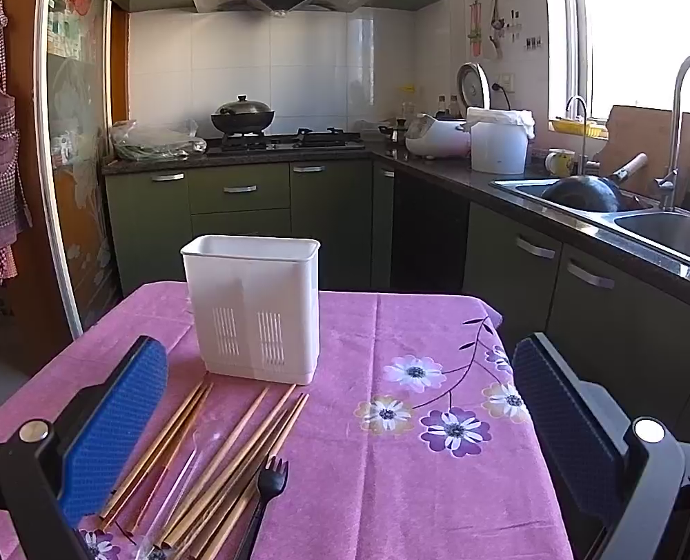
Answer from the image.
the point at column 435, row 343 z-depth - 55.6 centimeters
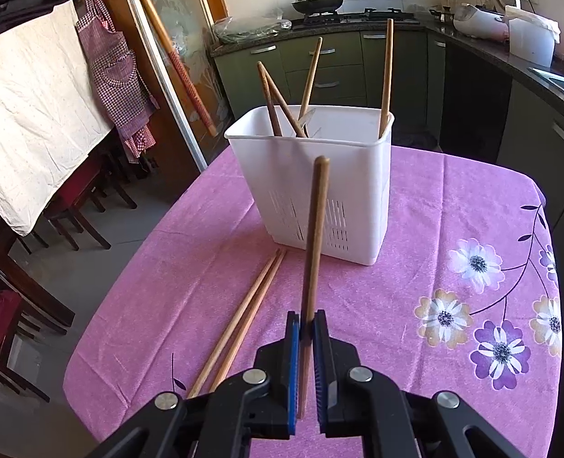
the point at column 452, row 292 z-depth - 24.8 centimeters
